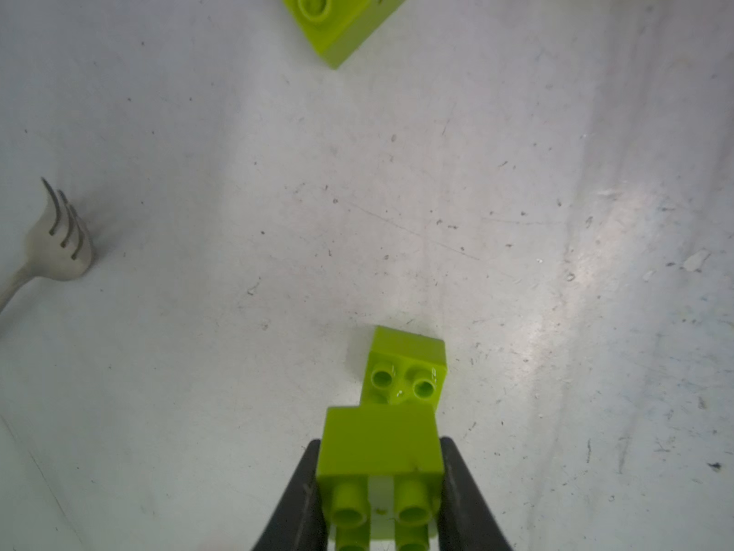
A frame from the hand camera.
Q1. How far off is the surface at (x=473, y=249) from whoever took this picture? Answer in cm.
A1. Its depth is about 11.2 cm.

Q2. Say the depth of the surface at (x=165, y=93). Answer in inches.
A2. Maybe 4.4 in.

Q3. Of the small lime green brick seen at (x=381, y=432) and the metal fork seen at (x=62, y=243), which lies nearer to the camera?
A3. Should be the small lime green brick.

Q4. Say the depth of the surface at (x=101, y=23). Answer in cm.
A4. 10.7 cm or so.

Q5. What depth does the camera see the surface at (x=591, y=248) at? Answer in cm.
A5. Approximately 10.6 cm.

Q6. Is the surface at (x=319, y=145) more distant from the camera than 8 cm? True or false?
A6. True.

